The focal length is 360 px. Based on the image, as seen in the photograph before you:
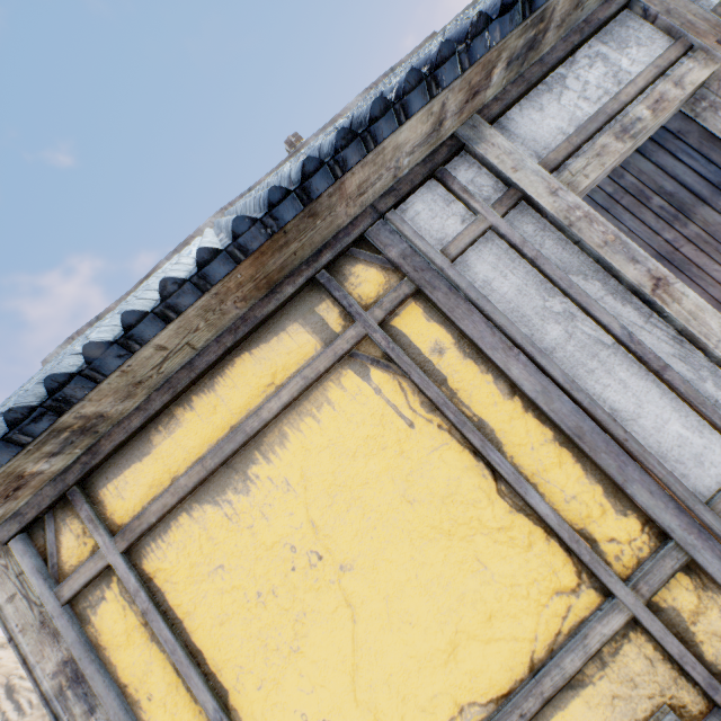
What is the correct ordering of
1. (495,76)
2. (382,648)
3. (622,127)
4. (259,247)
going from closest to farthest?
(259,247), (382,648), (495,76), (622,127)

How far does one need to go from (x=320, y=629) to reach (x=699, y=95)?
375 cm

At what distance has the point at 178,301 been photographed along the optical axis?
1.47m

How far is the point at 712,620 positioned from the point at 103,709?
2.88m

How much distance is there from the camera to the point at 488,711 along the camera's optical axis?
63.7 inches

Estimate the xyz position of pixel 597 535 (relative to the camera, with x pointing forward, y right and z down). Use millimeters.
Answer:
(1707, 1123, 830)

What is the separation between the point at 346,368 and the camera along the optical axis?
6.42ft

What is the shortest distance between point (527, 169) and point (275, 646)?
110 inches

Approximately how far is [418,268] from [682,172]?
10.1 feet

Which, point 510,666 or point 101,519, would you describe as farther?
point 101,519

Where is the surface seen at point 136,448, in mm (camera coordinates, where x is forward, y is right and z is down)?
(1978, -1227, 485)

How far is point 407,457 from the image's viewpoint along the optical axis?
1.85 m

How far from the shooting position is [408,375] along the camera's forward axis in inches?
74.5

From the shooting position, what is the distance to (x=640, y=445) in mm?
1729

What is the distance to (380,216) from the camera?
2049mm

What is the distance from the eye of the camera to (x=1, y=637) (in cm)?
5941

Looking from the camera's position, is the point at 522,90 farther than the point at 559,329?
Yes

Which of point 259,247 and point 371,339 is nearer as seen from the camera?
point 259,247

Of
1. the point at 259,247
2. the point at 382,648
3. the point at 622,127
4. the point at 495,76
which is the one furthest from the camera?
the point at 622,127

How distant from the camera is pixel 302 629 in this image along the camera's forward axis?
175 cm

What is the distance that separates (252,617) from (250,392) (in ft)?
3.65

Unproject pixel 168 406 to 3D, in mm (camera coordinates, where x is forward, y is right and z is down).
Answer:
(1993, -1062, 252)

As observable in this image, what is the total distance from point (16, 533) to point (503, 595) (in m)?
2.50
